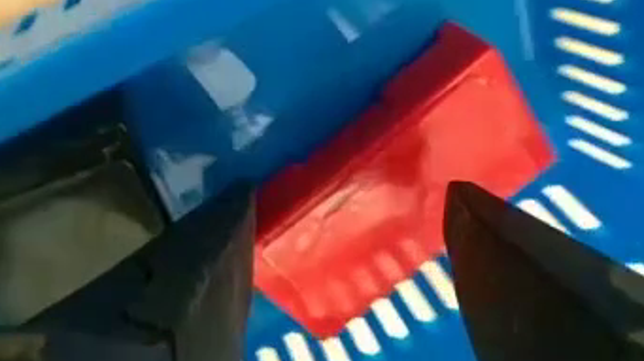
> To give the red block at (397, 197) more sideways clearance from the black block at (38, 212), which way should the red block at (397, 197) be slid in the image, right or left?
Options: right | left
right
> To put the black block at (38, 212) on the opposite side of the red block at (397, 197) in the camera's view, should it be moved left or right?
Options: right | left
right
